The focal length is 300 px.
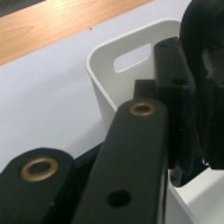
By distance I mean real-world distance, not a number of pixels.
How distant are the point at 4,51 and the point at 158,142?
0.378 meters

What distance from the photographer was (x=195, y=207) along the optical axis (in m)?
0.266

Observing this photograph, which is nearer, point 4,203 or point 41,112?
point 4,203

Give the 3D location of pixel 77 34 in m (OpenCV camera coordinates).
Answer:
(-0.041, -0.097, 0.384)

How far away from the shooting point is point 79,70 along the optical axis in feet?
1.164

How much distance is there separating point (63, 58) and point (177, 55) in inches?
11.03

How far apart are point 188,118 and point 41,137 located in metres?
0.249

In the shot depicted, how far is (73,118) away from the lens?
324 millimetres

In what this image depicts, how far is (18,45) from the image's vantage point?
1.344ft

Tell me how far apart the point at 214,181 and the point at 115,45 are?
154 mm

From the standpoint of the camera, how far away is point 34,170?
0.227 ft

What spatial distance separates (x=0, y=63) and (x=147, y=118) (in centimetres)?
35.6

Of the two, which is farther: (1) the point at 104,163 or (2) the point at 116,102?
(2) the point at 116,102

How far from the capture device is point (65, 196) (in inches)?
2.52

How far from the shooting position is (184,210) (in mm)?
177

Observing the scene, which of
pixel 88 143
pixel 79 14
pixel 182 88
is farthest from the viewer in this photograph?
pixel 79 14

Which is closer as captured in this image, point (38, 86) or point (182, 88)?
point (182, 88)

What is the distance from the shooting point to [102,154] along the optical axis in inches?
2.59

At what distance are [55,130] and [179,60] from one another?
23.8cm

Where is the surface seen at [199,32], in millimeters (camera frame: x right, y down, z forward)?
(31, -28, 102)

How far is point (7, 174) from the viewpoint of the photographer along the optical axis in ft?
0.223

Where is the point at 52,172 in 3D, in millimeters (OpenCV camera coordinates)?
(-12, 13, 67)

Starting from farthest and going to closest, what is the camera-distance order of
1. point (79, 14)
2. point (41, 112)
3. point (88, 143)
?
point (79, 14) > point (41, 112) > point (88, 143)
